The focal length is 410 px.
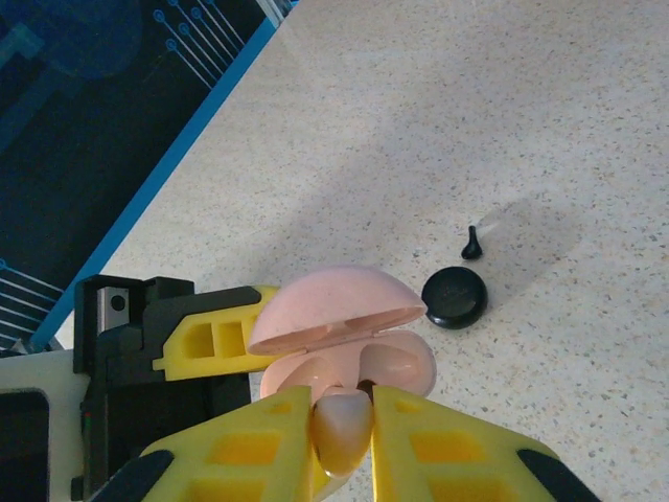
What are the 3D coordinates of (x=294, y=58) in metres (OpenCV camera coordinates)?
(-0.065, -0.309, 0.638)

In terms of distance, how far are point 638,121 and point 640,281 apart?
0.455ft

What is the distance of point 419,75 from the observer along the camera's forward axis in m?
0.47

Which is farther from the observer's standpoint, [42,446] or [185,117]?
[185,117]

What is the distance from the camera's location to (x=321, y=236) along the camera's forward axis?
0.42 meters

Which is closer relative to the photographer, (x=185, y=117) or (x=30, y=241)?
(x=30, y=241)

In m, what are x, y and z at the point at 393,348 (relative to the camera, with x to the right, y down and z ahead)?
(0.016, 0.026, 0.112)

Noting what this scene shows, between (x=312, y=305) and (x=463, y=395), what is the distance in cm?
22.3

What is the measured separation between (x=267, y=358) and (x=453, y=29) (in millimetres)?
497

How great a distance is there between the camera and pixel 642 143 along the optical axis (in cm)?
30.8

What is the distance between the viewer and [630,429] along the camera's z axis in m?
0.23

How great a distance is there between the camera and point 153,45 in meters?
0.66

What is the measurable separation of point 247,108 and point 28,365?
22.37 inches

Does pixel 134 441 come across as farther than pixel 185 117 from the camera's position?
No

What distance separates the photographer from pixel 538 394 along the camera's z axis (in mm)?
261

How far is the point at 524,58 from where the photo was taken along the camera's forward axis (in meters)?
0.41

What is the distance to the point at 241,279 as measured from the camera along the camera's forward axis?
1.468 ft

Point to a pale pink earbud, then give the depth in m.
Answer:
[342,427], 0.080 m
